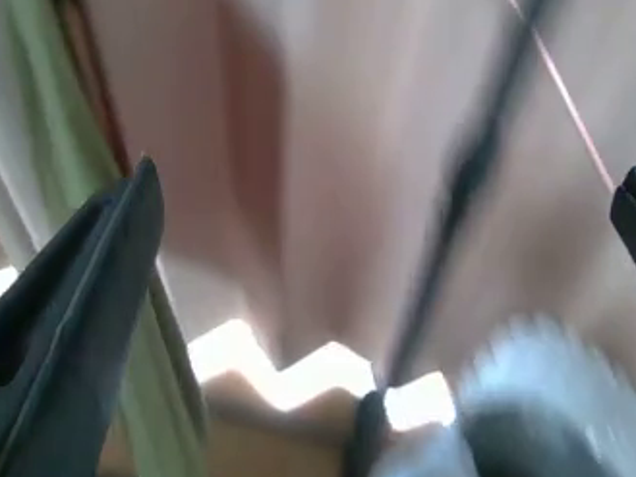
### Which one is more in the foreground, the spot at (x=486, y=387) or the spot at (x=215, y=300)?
The spot at (x=486, y=387) is nearer the lens.

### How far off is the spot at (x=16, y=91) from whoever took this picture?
Looks like 713 mm.

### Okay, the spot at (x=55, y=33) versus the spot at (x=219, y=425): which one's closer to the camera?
Looks like the spot at (x=55, y=33).

